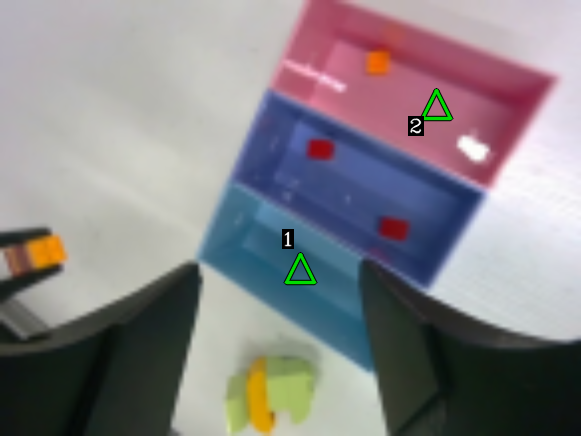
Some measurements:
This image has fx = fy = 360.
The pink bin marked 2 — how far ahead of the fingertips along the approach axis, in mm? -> 174
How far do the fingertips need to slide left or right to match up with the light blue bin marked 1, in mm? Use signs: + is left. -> -14
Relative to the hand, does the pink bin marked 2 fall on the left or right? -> right
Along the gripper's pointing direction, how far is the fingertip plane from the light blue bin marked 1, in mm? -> 103
